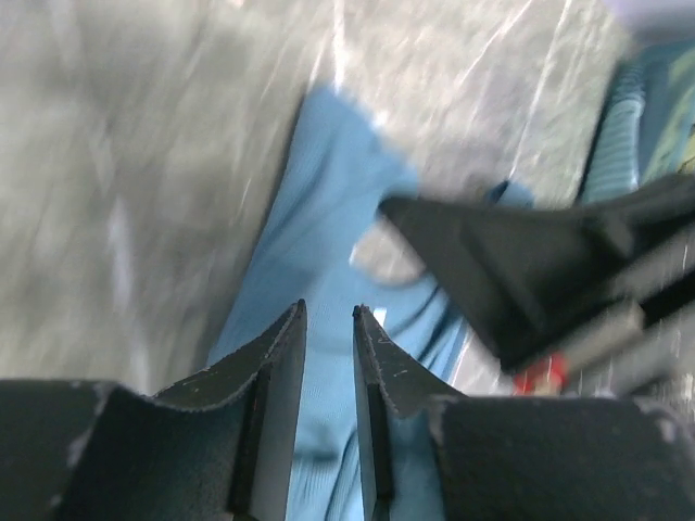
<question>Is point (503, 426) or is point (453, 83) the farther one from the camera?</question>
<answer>point (453, 83)</answer>
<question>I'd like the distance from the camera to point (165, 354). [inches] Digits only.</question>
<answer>6.2</answer>
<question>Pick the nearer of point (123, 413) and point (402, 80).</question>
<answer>point (123, 413)</answer>
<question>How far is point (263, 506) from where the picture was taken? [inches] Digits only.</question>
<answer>3.0</answer>
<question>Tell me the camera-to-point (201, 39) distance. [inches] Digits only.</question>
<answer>5.3</answer>
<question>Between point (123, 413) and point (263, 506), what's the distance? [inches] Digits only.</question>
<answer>2.1</answer>
